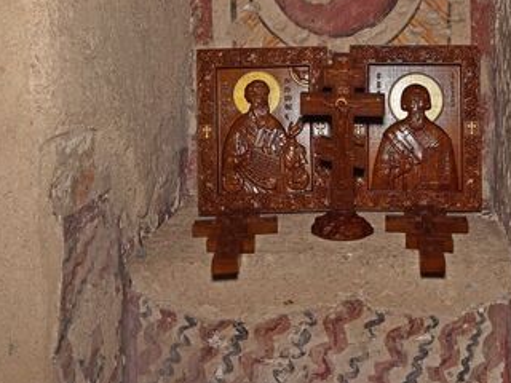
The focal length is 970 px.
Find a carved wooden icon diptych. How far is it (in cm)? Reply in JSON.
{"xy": [337, 146], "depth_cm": 153.4}
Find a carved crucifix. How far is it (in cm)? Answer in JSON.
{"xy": [342, 144], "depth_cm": 153.3}
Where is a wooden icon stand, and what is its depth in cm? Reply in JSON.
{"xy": [232, 238], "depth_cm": 150.2}
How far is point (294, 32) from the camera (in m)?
1.762
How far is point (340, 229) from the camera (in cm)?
152.2
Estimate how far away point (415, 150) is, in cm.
161.2
